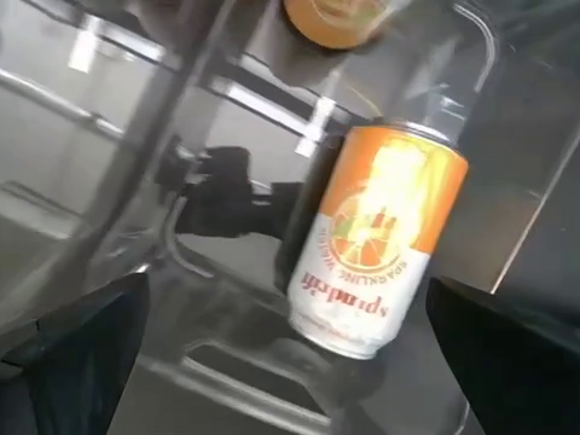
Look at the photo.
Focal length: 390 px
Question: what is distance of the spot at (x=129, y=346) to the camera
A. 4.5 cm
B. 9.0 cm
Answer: B

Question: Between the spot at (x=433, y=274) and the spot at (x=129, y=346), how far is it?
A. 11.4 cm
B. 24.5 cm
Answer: B

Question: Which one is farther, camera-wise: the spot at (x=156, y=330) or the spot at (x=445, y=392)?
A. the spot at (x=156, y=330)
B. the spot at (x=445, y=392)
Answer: B

